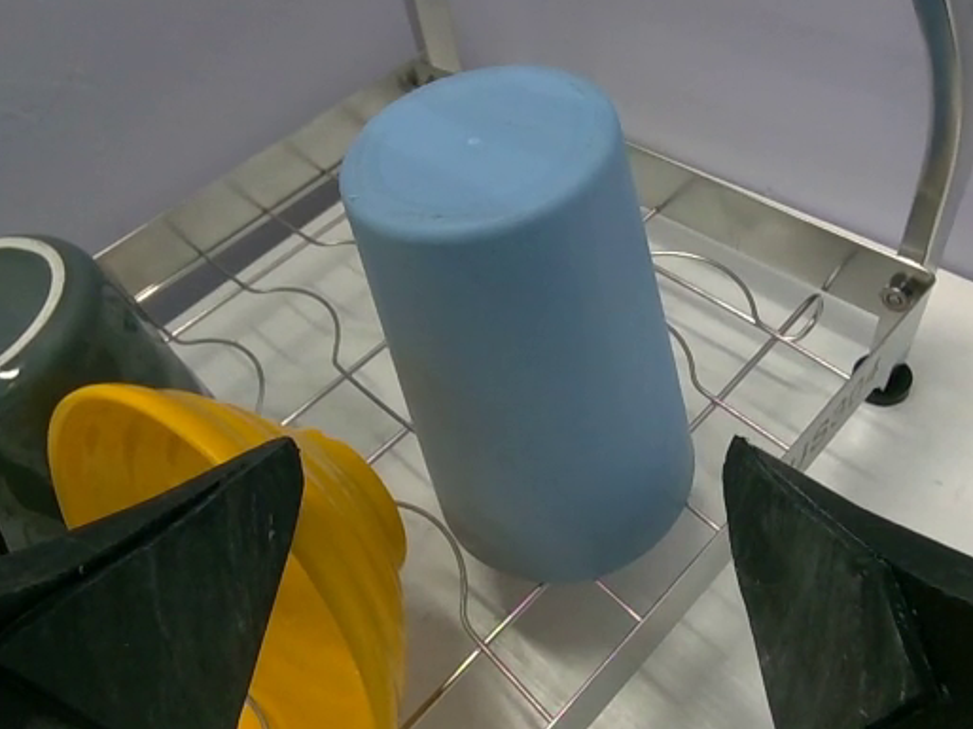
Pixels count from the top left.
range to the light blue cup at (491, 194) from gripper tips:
53mm.
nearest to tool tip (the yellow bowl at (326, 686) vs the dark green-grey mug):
The yellow bowl.
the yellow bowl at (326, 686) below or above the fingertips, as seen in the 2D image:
Below.
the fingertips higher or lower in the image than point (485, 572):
Higher.
